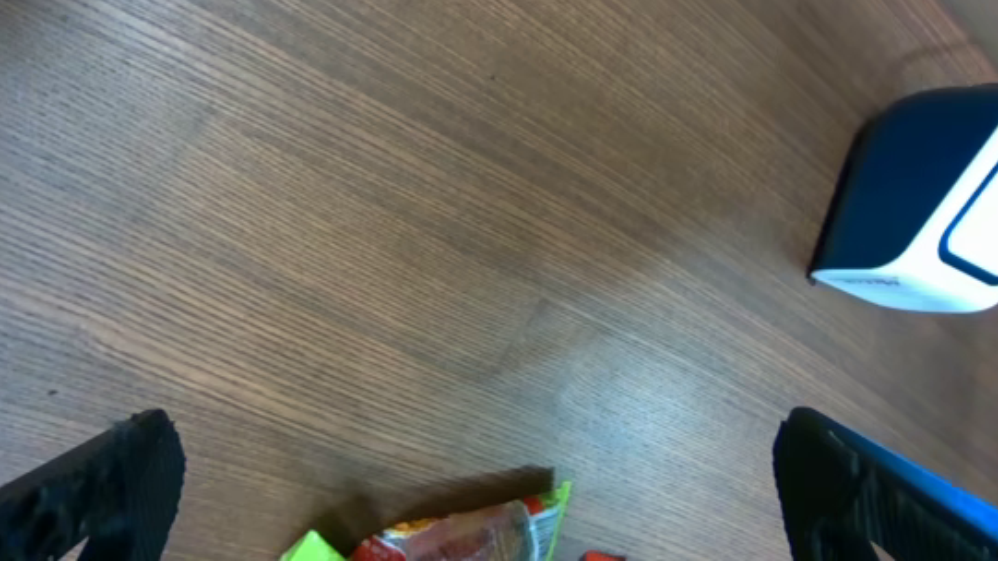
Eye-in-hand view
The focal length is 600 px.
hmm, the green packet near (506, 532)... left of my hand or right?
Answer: I'd say right.
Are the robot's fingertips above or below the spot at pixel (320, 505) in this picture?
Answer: In the picture, the robot's fingertips are above the spot at pixel (320, 505).
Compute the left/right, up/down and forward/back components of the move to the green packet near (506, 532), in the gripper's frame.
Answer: You'd move 0.5 inches right, 6.7 inches down and 4.4 inches forward.
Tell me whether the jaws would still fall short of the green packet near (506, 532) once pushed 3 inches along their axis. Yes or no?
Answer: Yes.
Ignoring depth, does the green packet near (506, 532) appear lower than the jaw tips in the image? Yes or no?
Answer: Yes.
